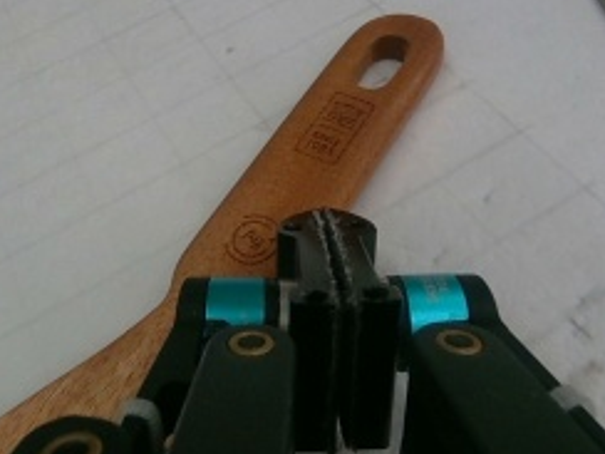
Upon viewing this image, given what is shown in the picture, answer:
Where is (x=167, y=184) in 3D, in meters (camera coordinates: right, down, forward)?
(-0.033, -0.010, 0.130)

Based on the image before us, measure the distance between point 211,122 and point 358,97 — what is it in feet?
0.127

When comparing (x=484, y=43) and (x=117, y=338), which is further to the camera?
(x=484, y=43)

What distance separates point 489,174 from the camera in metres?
0.124

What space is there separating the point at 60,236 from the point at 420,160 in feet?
0.285

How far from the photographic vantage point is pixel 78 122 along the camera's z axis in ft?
0.474

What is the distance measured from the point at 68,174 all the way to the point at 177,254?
41 millimetres

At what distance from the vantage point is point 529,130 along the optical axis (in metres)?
0.130

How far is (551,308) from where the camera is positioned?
0.107 metres

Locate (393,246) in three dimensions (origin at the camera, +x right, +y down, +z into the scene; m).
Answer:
(0.019, 0.004, 0.117)

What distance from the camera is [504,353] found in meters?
0.066

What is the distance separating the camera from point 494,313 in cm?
7.7

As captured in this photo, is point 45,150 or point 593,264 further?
point 45,150

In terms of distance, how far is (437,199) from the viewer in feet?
0.400

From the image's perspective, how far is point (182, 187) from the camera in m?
0.130

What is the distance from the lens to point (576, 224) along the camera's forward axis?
0.381ft

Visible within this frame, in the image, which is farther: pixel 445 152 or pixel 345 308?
pixel 445 152

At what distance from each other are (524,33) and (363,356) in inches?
4.48

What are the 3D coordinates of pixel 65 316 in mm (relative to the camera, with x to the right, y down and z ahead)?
(-52, 20, 114)

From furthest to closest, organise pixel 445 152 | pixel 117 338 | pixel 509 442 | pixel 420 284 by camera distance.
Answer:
pixel 445 152, pixel 117 338, pixel 420 284, pixel 509 442

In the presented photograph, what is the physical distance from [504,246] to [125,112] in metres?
0.101

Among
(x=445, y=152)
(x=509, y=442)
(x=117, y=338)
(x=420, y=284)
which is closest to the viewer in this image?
(x=509, y=442)

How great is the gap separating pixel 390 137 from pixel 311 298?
6.6 cm
